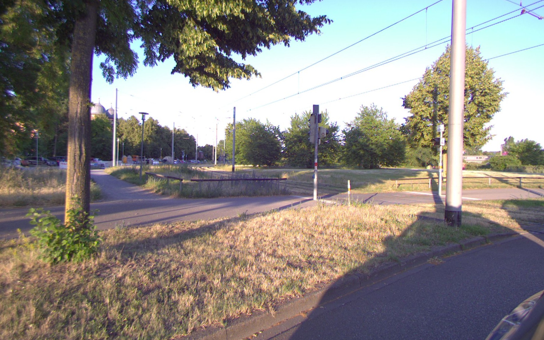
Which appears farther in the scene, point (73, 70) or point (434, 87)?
point (434, 87)

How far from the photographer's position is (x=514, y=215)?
9718 mm

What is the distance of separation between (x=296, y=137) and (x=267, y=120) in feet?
27.3

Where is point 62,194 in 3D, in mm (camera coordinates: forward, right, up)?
(9289, -6377, -713)

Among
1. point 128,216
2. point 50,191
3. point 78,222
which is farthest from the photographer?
point 50,191

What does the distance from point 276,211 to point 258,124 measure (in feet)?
142

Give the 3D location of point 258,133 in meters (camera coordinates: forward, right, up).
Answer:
(51.87, -2.34, 5.81)

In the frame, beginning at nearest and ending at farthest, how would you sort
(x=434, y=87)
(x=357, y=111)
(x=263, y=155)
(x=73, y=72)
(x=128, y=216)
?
(x=73, y=72) → (x=128, y=216) → (x=434, y=87) → (x=357, y=111) → (x=263, y=155)

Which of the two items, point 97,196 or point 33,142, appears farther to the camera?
point 33,142

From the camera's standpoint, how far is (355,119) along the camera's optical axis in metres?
51.6

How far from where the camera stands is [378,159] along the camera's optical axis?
47.9m

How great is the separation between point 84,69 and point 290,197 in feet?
33.0

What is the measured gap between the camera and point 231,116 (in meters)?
43.0

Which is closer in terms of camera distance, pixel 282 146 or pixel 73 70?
pixel 73 70

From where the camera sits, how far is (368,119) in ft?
155

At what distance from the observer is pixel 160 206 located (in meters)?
9.50

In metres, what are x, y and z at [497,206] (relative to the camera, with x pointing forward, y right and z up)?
(12.33, 8.67, -1.36)

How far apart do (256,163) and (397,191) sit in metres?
35.4

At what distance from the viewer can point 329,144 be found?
51.5 metres

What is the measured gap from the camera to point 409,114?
22.8 meters

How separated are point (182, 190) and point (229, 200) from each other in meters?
2.34

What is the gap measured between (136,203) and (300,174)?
22603mm

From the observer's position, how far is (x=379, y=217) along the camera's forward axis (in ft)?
25.2
